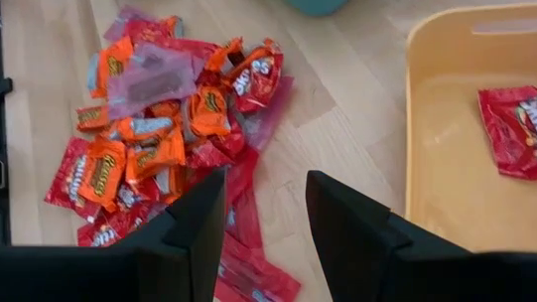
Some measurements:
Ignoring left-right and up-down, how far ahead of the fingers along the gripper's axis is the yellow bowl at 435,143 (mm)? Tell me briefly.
The yellow bowl at 435,143: 161 mm.

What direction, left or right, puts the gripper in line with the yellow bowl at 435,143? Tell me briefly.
Right, no doubt.

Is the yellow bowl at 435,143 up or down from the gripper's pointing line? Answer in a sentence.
Move down.

